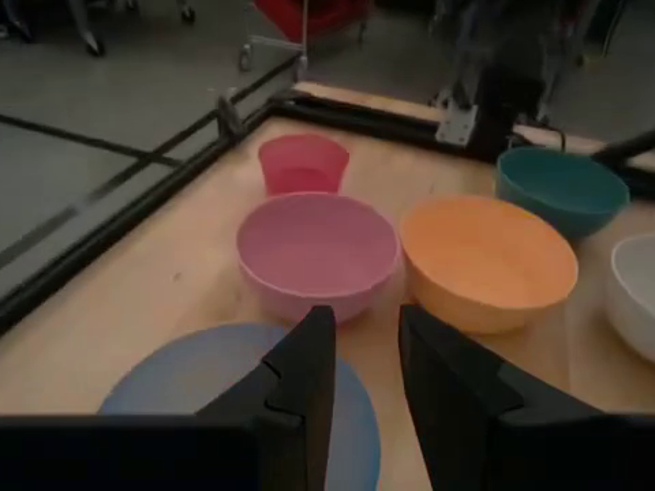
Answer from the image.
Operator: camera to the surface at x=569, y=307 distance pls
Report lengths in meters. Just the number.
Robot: 0.454
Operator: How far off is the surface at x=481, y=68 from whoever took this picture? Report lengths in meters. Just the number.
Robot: 0.617
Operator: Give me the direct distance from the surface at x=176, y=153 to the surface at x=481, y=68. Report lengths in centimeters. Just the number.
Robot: 177.2
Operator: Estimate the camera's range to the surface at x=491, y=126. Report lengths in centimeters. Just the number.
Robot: 66.6
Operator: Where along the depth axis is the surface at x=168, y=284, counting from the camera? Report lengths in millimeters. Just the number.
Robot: 443
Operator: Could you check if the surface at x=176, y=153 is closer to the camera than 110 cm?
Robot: Nope.
